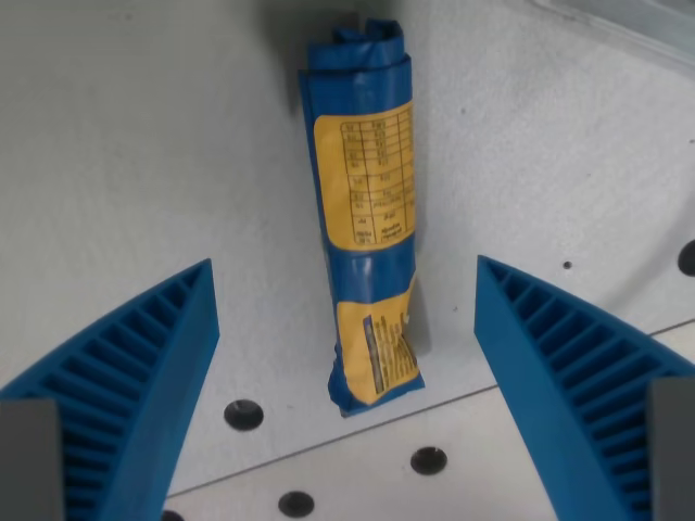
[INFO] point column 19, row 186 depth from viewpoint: 253 millimeters
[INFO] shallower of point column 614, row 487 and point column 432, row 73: point column 614, row 487
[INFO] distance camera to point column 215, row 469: 321 millimeters
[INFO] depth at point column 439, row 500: 337 millimeters
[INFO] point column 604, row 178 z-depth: 261 millimeters
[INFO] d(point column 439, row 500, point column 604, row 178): 181 millimeters
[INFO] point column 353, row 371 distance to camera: 262 millimeters
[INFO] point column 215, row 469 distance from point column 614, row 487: 260 millimeters
